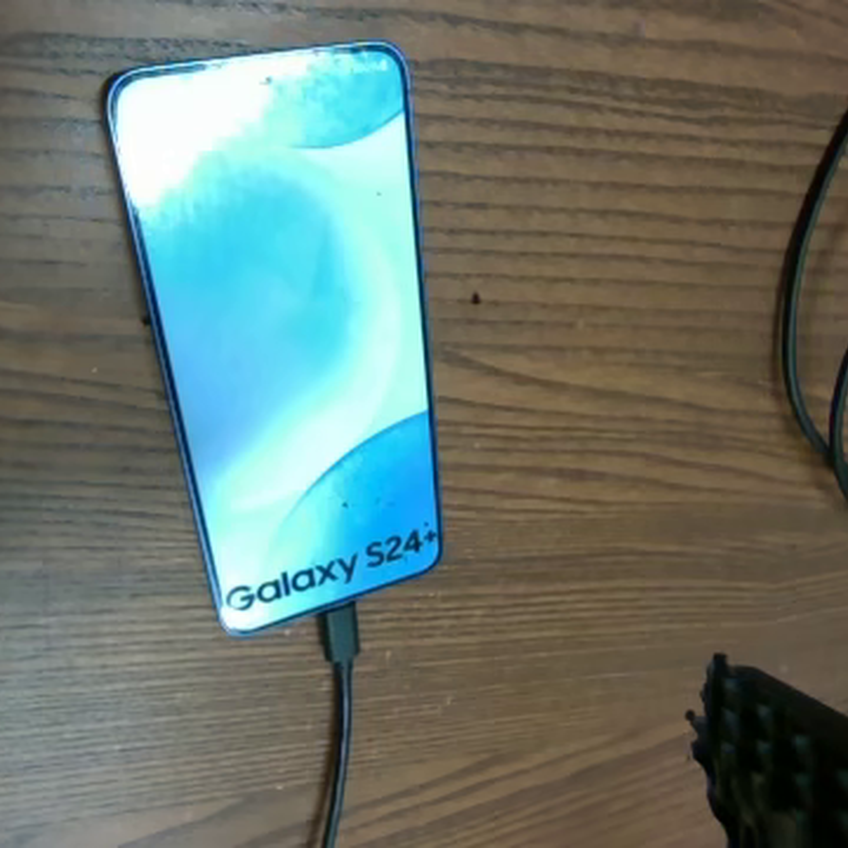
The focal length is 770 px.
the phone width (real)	0.07m.
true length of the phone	0.16m.
